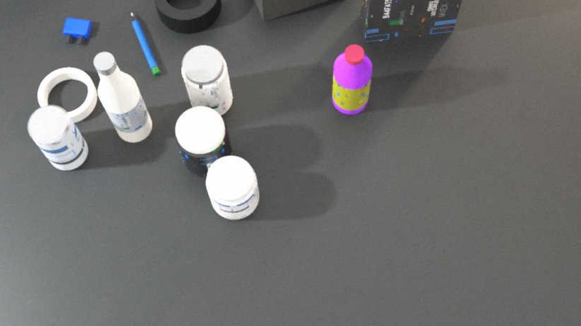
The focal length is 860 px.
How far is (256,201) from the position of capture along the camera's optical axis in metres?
1.386

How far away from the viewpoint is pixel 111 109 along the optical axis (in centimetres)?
134.1

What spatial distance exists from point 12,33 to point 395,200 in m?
0.738

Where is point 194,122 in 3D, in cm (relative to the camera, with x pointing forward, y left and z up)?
(134.3, 14.8, 6.3)

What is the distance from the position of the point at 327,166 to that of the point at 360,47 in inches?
8.45

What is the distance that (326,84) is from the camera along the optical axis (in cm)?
149.1

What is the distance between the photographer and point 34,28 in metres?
1.545

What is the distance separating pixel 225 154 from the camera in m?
1.384

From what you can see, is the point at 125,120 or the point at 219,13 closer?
the point at 125,120

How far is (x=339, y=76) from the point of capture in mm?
1368

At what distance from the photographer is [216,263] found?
1377 millimetres

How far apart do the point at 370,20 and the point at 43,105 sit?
1.863 feet

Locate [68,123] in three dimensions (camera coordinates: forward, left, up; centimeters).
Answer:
(134.2, 34.3, 6.1)

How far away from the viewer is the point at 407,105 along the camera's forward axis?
147.3 cm

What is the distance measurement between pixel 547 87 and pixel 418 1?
275 millimetres

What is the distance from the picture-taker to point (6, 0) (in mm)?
1568

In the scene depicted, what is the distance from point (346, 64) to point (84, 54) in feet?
1.585

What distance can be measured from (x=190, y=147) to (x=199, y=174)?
98mm

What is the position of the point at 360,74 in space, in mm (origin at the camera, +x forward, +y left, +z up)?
(1357, -110, 139)

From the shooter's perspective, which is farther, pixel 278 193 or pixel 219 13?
pixel 219 13
